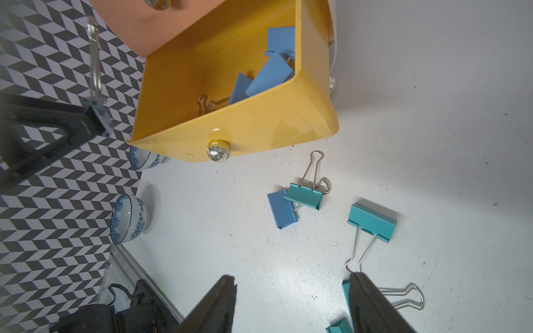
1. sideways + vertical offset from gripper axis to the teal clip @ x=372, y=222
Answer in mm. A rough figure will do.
right by 106mm, then down by 55mm
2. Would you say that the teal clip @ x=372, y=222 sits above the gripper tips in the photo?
yes
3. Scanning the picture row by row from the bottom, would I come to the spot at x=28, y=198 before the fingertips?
no
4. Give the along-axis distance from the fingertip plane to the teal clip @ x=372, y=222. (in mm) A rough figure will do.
106mm
